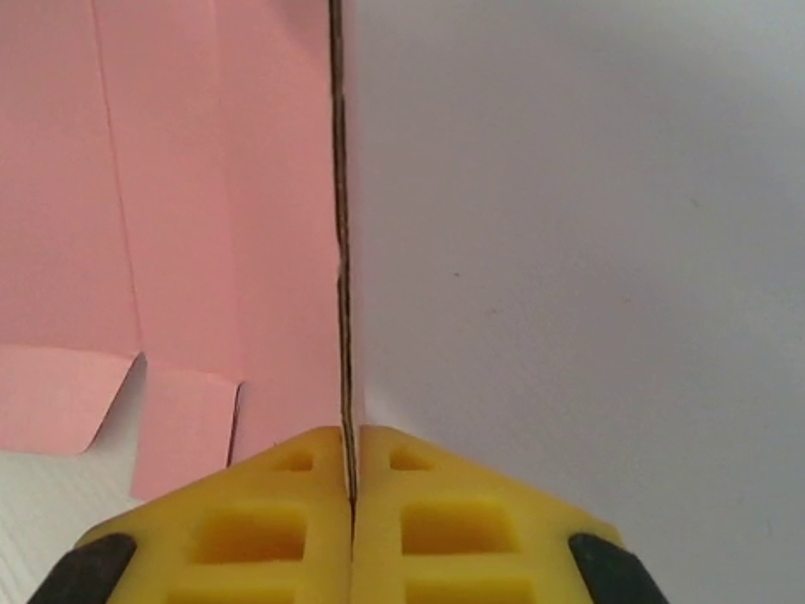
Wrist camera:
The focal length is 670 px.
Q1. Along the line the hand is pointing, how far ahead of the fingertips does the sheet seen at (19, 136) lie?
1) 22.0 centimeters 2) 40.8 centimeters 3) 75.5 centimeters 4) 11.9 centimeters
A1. 4) 11.9 centimeters

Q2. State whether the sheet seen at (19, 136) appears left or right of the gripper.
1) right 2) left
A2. 2) left

